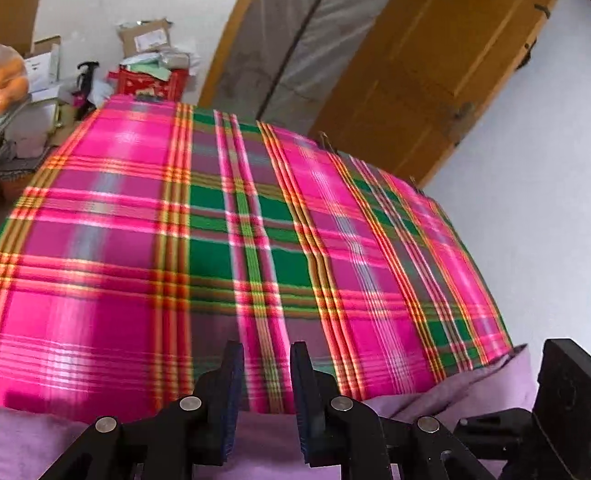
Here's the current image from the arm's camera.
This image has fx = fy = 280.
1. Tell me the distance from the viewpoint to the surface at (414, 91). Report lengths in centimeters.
109.4 cm.
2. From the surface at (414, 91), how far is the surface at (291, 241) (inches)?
47.7 in.
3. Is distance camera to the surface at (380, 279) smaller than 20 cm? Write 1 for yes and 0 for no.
0
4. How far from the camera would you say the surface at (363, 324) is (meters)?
0.256 m.
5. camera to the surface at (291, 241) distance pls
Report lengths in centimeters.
28.4 cm.
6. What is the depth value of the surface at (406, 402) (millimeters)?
197 mm.
